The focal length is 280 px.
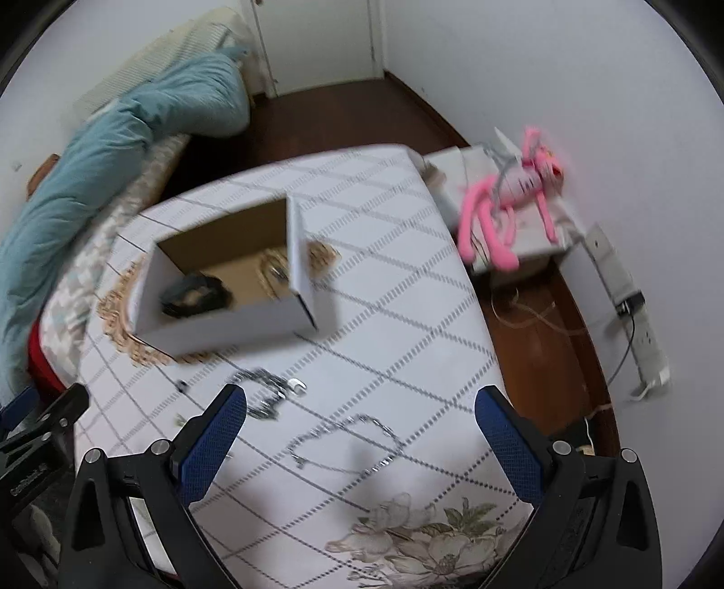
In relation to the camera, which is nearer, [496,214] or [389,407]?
[389,407]

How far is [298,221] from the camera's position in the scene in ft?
0.835

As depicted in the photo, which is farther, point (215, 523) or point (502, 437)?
point (215, 523)

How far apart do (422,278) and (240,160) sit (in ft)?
4.523

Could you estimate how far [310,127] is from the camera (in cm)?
130.5

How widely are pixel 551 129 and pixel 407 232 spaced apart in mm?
630

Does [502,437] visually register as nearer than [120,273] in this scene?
Yes

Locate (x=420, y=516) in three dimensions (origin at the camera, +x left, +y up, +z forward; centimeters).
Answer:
(-5.0, -17.4, 18.1)

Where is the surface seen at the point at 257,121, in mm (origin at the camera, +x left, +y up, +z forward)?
(672, 1220, 1447)

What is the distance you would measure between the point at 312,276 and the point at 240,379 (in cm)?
13.1

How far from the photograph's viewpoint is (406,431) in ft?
0.712

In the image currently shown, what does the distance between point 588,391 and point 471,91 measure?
1.133m

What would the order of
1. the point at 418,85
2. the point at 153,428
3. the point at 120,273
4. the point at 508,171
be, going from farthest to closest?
the point at 418,85, the point at 508,171, the point at 120,273, the point at 153,428

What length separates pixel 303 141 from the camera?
1.232 meters

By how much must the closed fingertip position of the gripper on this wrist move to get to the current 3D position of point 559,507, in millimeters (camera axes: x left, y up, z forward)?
(-46, -11, -89)

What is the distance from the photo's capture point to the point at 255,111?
1.548 m

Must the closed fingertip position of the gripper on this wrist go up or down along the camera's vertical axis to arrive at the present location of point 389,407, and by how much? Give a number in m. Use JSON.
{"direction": "down", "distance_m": 0.049}

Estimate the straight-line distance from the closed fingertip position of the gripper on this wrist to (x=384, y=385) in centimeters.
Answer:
11.4

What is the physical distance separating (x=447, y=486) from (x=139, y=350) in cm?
37.4

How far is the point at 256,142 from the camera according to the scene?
1.297 meters

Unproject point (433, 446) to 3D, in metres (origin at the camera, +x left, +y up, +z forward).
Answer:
(-0.061, -0.117, 0.209)

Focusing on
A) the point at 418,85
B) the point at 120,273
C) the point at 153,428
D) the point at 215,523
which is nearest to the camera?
the point at 215,523

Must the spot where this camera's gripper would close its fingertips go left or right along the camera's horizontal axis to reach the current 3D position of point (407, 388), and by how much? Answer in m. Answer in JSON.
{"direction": "right", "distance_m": 0.040}

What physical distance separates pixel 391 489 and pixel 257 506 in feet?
0.398

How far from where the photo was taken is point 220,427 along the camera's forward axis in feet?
0.271

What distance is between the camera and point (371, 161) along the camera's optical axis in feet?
1.261

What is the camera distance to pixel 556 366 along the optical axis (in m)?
0.631
